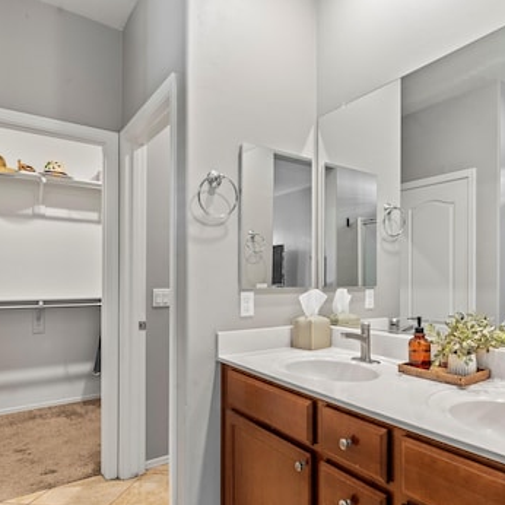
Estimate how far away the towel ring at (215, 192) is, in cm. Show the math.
Endpoints: (217, 171), (217, 221)
Physical size ≈ 21.3 cm
Size in the image = 221 - 171 = 50 px
Focal length ≈ 430 px
Depth = focal length * physical size / size in the image = 430 * 21.3 / 50 = 183.2 cm
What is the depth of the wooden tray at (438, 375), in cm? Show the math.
Endpoints: (397, 370), (489, 378)
Physical size ≈ 29.3 cm
Size in the image = sqrt((489 - 397)^2 + (378 - 370)^2) = 92 px
Depth = focal length * physical size / size in the image = 430 * 29.3 / 92 = 136.9 cm
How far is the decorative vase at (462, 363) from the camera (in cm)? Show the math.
Endpoints: (446, 365), (477, 365)
Physical size ≈ 9.7 cm
Size in the image = 477 - 446 = 31 px
Depth = focal length * physical size / size in the image = 430 * 9.7 / 31 = 134.5 cm
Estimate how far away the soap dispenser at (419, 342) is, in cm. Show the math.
Endpoints: (420, 316), (420, 368)
Physical size ≈ 18.2 cm
Size in the image = 368 - 316 = 52 px
Depth = focal length * physical size / size in the image = 430 * 18.2 / 52 = 150.5 cm
